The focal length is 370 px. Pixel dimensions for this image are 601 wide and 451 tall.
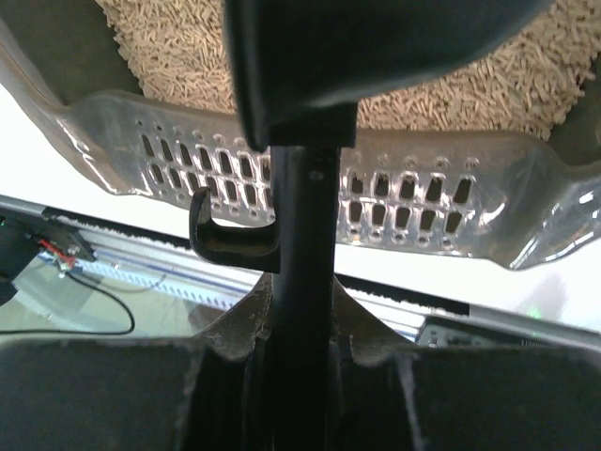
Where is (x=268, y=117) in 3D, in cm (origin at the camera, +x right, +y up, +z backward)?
(-0.6, 1.8, -6.2)

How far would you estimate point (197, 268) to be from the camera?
41.9cm

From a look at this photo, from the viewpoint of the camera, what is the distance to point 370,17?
0.051 meters

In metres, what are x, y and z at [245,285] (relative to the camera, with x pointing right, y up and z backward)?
(-0.065, -0.067, -0.413)

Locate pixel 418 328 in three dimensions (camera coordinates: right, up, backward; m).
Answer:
(0.115, -0.103, -0.366)

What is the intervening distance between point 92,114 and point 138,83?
5.6cm

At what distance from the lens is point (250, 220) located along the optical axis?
18.6 cm

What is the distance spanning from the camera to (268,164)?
0.163m

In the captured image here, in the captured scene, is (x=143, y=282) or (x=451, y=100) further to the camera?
(x=143, y=282)

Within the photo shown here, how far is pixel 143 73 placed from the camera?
7.80 inches

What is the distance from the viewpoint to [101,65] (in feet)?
0.609

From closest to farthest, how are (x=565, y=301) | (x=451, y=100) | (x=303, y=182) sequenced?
(x=303, y=182) < (x=451, y=100) < (x=565, y=301)

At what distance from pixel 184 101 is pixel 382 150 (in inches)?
4.77

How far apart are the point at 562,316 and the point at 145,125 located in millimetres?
328

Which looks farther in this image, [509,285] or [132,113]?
[509,285]

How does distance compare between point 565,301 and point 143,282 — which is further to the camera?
point 143,282

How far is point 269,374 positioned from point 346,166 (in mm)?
88

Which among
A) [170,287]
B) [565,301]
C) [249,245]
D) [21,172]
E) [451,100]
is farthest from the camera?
[170,287]

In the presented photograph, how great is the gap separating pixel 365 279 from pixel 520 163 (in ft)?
0.746

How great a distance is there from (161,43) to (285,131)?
0.153m

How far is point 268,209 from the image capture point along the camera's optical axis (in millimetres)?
178

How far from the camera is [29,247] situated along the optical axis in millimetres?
465

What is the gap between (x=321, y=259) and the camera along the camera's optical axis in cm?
7.9
